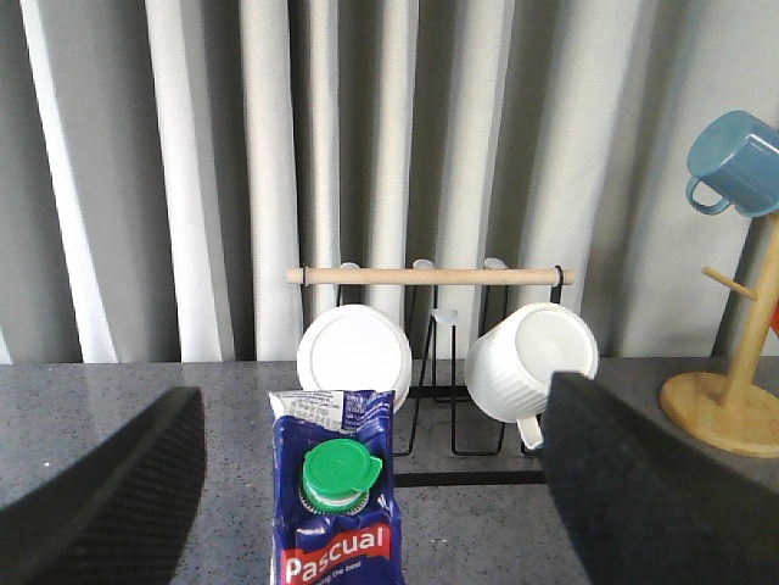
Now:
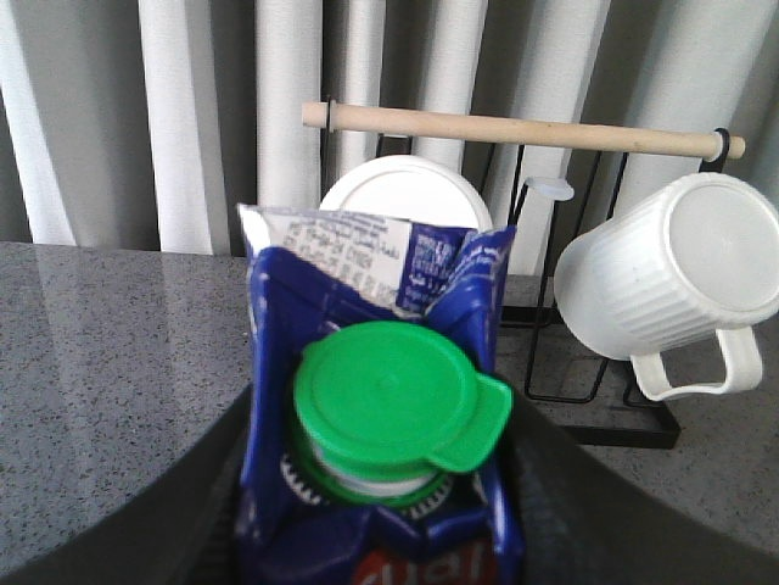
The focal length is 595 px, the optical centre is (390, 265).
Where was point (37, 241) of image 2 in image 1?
[88, 361]
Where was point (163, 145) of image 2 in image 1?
[185, 286]
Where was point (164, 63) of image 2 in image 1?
[186, 232]
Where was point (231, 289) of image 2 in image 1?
[239, 388]
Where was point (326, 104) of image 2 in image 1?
[302, 269]
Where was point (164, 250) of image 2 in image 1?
[185, 360]
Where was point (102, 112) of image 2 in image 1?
[139, 265]
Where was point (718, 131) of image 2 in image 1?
[556, 267]
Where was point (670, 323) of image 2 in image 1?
[524, 399]
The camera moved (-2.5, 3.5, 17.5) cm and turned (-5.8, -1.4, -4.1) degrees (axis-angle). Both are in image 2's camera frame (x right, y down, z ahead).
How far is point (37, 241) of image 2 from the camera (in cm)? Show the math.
Same point in image 1: (88, 361)
Lens distortion: small
Without the rotation = (88, 361) rotated by (5.8, 1.4, 4.1) degrees = (105, 278)
Shift in x = 105 - 37 = 68 px
Pixels from centre = 105 - 390 = -285 px
Depth = (focal length × move right - pixels from centre × move ahead) / shift = (595 × (-2.5) - (-285) × 17.5) / 68 = (-1487.5 - (-4987.5)) / 68 = 3500 / 68 = 51.5 cm
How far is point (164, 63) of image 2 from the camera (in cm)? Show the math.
Same point in image 1: (186, 232)
Lens distortion: small
Without the rotation = (186, 232) rotated by (5.8, 1.4, 4.1) degrees = (205, 157)
Shift in y = 157 - 63 = 94 px
Pixels from centre = 157 - 265 = -108 px
Depth = (focal length × move down - pixels from centre × move ahead) / shift = (595 × 3.5 - (-108) × 17.5) / 94 = (2082.5 - (-1890)) / 94 = 3972.5 / 94 = 42.3 cm
